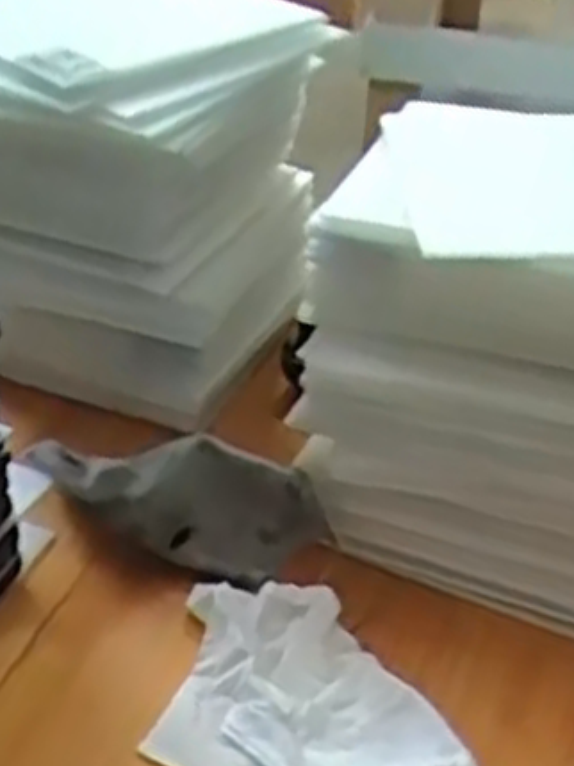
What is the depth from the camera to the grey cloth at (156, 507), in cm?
58.0
